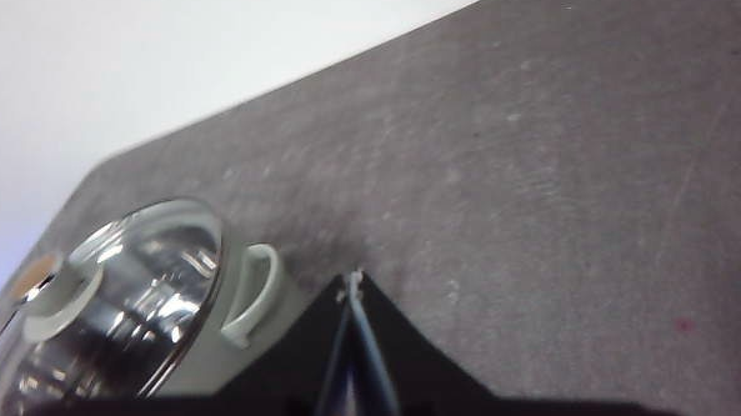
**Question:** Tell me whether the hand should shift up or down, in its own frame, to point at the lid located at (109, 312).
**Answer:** down

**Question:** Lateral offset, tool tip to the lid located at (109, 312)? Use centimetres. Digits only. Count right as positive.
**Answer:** -21.4

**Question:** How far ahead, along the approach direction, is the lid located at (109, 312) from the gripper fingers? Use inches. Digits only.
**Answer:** 12.2

